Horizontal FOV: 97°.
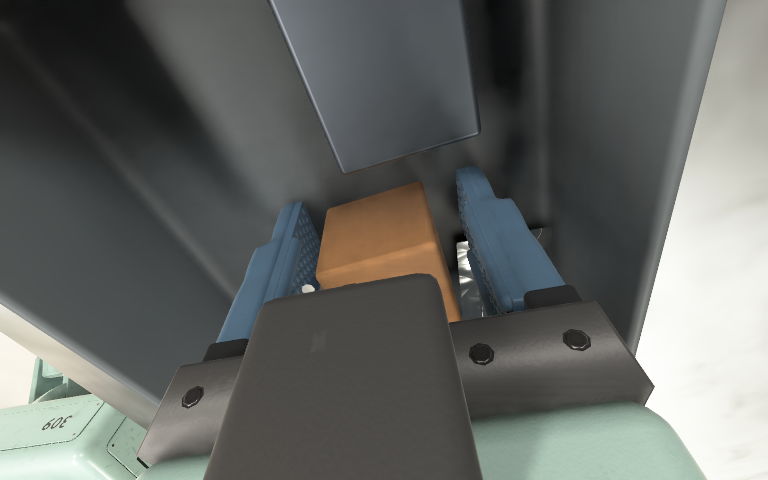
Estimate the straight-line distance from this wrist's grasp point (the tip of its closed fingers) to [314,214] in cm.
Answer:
3.2

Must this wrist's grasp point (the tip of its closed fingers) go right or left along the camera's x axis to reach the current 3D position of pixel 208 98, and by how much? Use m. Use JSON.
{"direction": "left", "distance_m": 0.064}

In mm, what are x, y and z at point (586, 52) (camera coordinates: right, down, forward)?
(56, -52, 95)

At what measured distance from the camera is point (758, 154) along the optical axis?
15.2 centimetres

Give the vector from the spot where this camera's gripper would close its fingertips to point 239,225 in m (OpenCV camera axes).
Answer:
(-0.068, 0.007, 0.002)

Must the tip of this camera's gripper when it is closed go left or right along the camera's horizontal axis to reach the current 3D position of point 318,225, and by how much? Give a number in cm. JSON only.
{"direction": "left", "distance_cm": 3.1}

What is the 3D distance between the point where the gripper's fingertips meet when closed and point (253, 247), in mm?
67

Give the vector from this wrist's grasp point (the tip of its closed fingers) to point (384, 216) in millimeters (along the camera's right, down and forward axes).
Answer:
(0, 4, -23)

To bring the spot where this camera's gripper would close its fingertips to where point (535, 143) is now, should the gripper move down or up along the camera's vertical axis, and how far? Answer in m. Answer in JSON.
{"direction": "up", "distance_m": 0.026}

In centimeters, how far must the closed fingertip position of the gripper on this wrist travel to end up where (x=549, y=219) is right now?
7.8

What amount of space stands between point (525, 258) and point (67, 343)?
0.142 meters

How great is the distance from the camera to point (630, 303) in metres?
0.107

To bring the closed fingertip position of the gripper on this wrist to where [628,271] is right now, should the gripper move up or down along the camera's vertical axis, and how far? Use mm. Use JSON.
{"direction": "down", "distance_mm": 23}

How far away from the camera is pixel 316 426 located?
0.131 ft

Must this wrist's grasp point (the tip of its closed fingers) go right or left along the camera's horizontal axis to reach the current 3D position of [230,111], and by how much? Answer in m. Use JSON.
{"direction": "left", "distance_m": 0.058}

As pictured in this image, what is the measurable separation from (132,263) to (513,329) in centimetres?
14.2

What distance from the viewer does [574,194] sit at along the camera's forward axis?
127 mm

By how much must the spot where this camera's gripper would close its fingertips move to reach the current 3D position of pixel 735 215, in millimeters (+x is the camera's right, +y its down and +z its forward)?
(177, 1, 14)

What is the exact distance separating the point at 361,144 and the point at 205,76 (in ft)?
0.218

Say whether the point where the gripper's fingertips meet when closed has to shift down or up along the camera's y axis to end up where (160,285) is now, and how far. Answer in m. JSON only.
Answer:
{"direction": "down", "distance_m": 0.033}
